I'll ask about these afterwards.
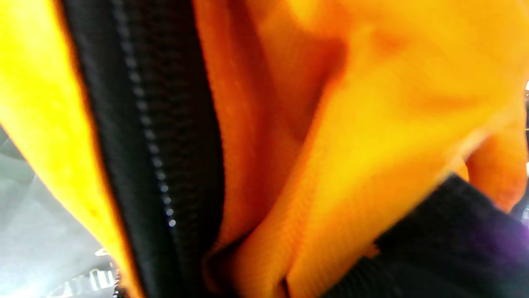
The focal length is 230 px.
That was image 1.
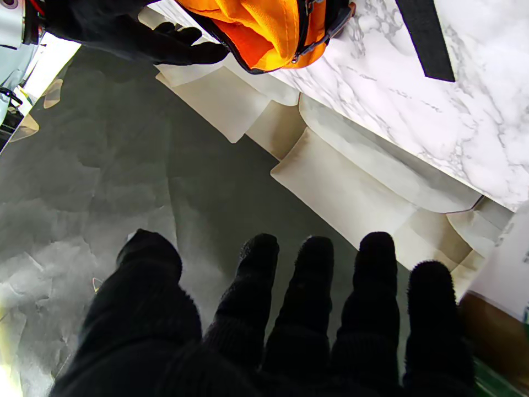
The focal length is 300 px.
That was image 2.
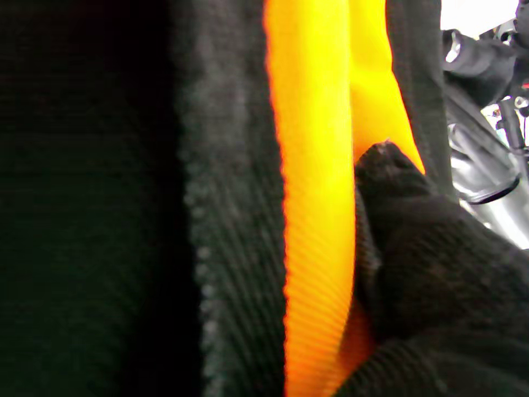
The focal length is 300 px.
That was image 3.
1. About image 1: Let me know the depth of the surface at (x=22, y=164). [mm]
425 millimetres from the camera.
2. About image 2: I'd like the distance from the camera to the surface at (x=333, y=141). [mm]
Roughly 682 millimetres from the viewpoint.
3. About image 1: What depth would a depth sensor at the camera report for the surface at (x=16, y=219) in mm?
I'd estimate 430 millimetres.
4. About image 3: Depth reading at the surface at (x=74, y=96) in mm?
Close to 67 millimetres.
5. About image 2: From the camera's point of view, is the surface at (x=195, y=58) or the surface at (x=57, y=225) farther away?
Probably the surface at (x=57, y=225).
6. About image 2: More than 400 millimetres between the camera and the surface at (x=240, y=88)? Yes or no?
yes
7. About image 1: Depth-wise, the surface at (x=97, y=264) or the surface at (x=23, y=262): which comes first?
The surface at (x=23, y=262), by the look of it.
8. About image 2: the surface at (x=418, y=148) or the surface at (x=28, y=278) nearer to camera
The surface at (x=418, y=148) is closer to the camera.
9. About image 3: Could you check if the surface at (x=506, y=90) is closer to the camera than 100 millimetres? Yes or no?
no
